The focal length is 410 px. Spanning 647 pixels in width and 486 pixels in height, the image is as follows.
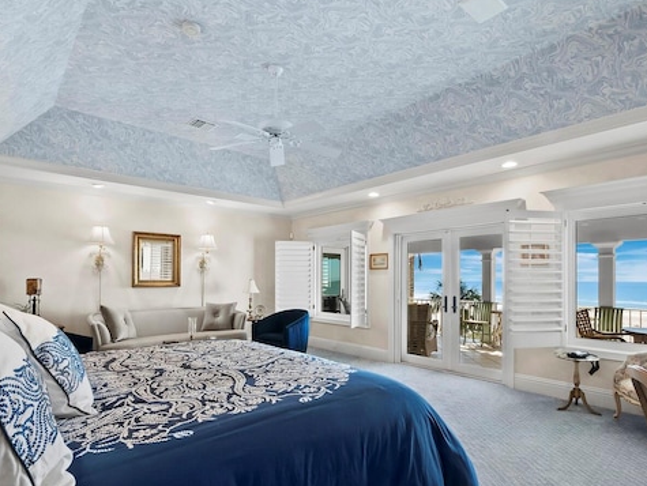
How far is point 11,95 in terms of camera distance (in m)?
3.43

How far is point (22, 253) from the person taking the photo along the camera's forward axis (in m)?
5.26

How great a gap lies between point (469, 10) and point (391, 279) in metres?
3.77

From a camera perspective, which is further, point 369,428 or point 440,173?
point 440,173

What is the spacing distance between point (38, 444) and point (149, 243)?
553 centimetres

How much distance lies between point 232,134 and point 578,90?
3.71m

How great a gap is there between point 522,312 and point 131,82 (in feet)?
14.6

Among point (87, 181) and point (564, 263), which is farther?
point (87, 181)

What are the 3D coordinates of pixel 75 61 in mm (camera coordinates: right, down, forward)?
(-2057, -1493, 3611)

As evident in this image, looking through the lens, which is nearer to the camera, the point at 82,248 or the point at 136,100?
the point at 136,100

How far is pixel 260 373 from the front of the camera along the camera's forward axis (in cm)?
201

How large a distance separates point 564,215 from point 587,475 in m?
2.71

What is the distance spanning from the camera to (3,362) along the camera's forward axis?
102 cm

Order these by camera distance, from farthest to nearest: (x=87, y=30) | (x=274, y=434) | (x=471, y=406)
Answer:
1. (x=471, y=406)
2. (x=87, y=30)
3. (x=274, y=434)

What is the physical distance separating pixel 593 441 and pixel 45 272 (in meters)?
6.24

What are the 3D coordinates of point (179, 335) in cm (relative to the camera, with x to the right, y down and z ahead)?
(-195, 127, 553)

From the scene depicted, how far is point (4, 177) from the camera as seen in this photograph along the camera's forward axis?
5067 millimetres

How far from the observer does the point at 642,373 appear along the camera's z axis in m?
1.18

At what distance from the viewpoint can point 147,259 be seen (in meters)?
6.12

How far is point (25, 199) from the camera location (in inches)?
210

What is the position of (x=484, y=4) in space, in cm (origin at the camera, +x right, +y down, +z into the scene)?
(104, -153, 271)

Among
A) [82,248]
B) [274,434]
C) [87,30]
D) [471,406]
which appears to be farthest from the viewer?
[82,248]

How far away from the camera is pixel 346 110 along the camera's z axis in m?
4.44
